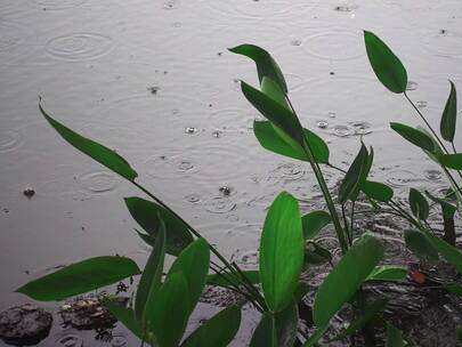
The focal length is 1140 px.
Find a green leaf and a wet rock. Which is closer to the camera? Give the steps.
Green leaf: at (80, 279), depth ≈ 222.4 cm
Wet rock: at (88, 313), depth ≈ 262.7 cm
Comparison: 222.4 < 262.7
Closer: green leaf
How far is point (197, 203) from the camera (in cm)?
307.7
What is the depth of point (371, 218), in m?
3.012
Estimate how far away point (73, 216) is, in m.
3.006
